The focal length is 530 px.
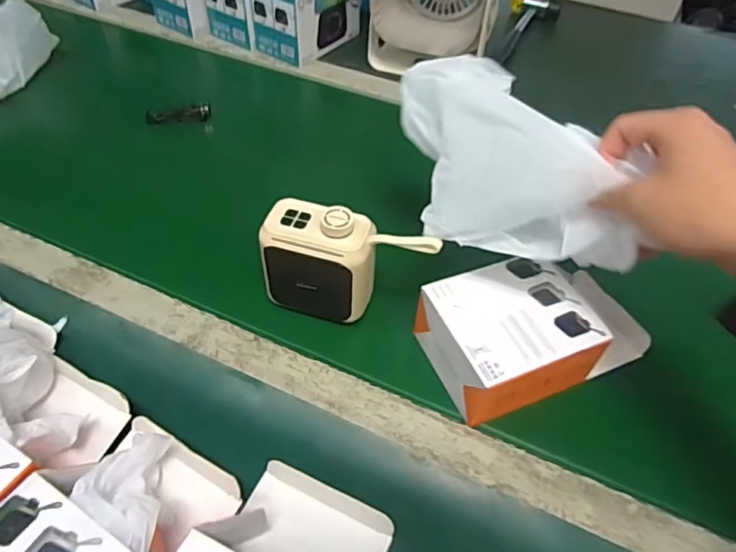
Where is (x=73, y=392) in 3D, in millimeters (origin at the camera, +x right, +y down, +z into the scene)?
(-220, 87, 396)

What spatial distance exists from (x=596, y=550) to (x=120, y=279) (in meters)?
0.432

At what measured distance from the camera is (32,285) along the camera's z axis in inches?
18.30

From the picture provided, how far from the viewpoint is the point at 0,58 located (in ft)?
2.173

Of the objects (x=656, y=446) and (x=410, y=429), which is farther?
(x=656, y=446)

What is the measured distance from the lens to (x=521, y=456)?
15.29 inches

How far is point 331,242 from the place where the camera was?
0.406 meters

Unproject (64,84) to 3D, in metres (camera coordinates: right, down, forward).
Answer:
(-0.419, -0.264, 0.733)

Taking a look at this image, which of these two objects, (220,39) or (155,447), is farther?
(220,39)

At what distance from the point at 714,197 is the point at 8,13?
78.6 centimetres

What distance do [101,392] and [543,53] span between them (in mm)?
793

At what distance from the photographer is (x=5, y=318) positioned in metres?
0.379

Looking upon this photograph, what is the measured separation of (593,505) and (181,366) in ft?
1.043

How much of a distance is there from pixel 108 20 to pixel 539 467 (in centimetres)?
90.6

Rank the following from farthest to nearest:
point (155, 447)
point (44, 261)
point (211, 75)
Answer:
1. point (211, 75)
2. point (44, 261)
3. point (155, 447)

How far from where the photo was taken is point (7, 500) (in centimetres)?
29.0

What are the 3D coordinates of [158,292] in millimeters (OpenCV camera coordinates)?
(-185, 14, 469)

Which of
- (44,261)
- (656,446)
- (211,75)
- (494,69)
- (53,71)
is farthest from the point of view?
(211,75)

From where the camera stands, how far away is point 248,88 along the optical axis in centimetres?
84.0

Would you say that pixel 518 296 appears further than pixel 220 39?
No

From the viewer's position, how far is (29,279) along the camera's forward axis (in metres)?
0.471

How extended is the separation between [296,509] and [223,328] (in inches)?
6.51

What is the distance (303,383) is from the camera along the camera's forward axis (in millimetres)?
419
